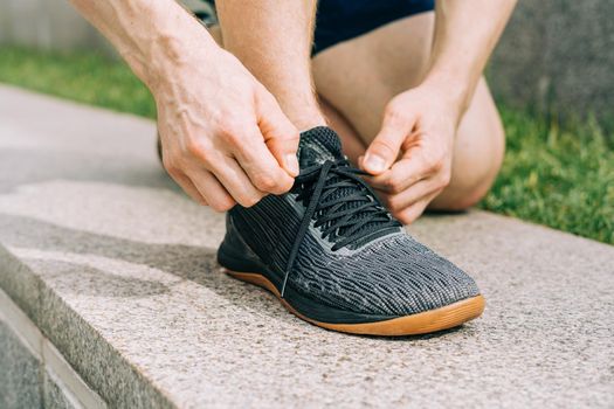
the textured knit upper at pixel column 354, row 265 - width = 88mm
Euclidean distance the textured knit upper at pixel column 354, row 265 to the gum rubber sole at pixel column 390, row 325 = 73mm
